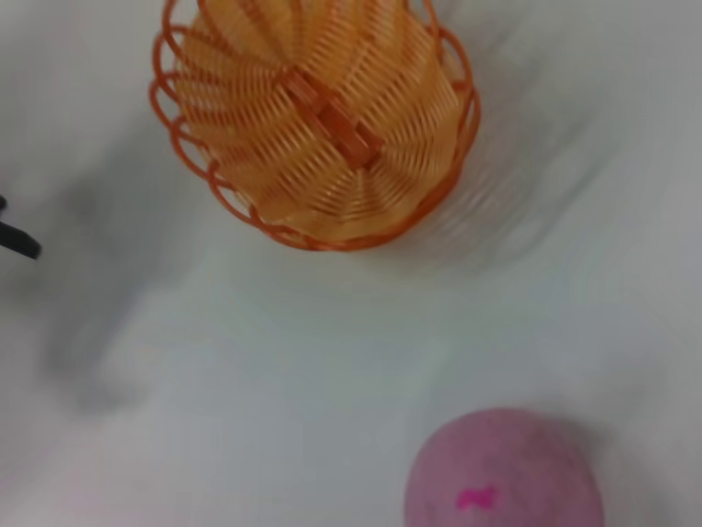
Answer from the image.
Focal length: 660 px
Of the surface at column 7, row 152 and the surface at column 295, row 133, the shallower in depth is the surface at column 295, row 133.
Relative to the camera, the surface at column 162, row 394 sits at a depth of 0.313 m.
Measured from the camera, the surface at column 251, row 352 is 0.303 m away.
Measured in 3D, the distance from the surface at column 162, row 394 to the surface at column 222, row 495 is 0.057 m.
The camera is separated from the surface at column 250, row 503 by 0.281 m.
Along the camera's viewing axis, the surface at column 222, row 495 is 0.287 m out.
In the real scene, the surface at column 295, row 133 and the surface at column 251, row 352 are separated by 0.107 m, point to point.
